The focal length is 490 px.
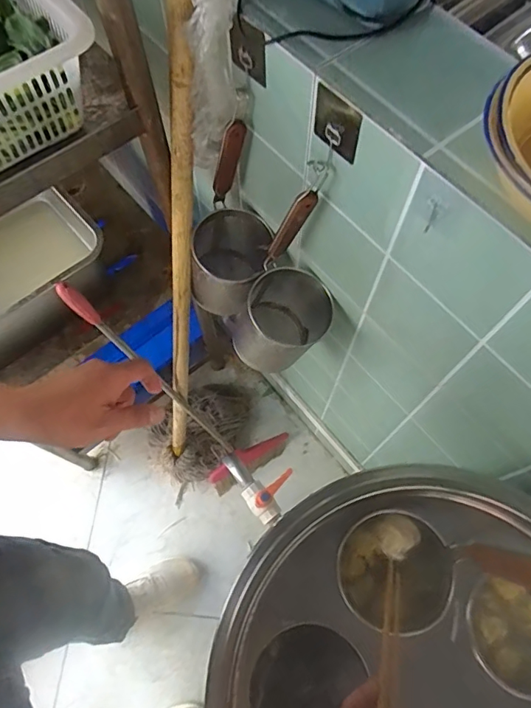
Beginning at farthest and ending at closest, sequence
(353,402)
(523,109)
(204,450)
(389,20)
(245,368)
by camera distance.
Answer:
(245,368) > (204,450) > (353,402) > (389,20) > (523,109)

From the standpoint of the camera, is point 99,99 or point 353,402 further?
point 353,402

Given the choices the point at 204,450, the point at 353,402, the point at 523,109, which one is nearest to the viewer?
the point at 523,109

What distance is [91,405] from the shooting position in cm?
43.0

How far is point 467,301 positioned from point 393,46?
28.1cm

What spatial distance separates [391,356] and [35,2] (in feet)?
2.163

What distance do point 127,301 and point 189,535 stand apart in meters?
0.679

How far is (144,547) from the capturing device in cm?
125.9

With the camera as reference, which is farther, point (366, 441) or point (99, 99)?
point (366, 441)

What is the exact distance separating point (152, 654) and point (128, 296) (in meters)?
0.880

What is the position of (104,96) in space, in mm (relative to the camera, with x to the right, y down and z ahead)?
(-202, -323, 612)

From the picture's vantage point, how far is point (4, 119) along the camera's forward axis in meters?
0.505

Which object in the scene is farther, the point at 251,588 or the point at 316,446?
the point at 316,446

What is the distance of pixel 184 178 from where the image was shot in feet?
2.314

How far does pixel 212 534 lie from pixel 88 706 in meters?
0.456

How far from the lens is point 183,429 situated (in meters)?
1.202

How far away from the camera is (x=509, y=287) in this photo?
528mm

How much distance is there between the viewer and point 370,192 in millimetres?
543

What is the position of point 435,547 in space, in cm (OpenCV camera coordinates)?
(20.0, 22.8, 57.4)

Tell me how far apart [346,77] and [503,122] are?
0.578 ft

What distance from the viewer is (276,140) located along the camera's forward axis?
0.635 meters

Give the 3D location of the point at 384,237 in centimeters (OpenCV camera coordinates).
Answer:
(13.9, -13.6, 56.9)

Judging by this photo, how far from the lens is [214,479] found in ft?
4.243
